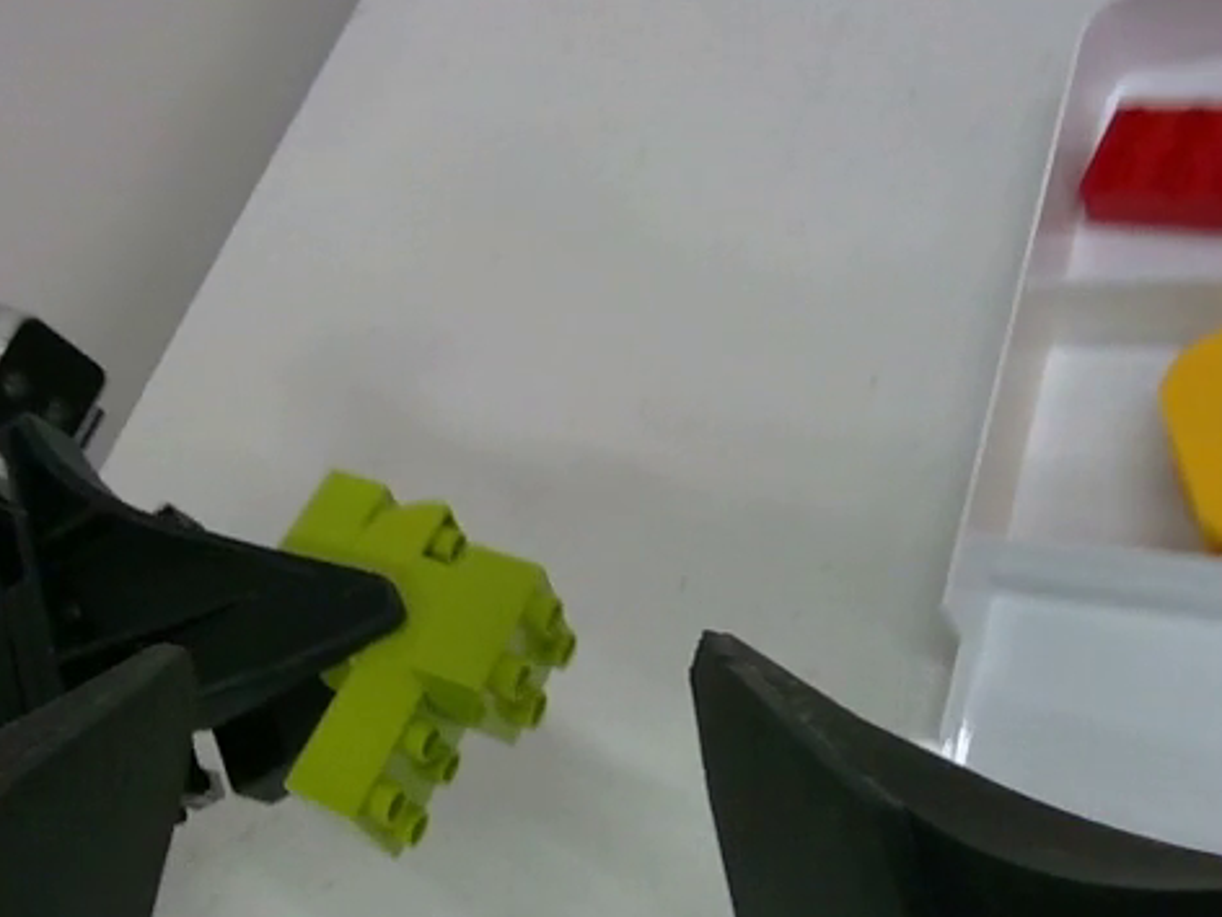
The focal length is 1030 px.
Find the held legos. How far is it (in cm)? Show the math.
Location: (425, 646)
Edge pixels: (302, 796), (468, 543)
Apparent size = √((468 − 302)² + (796 − 543)²) = 303 px
True size ≈ 6.8 cm
Distance from the camera = focal length × true size ÷ apparent size = 1030 × 6.8 ÷ 303 = 23.1 cm
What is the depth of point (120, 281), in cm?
69.0
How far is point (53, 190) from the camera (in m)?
0.645
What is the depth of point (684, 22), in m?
0.475
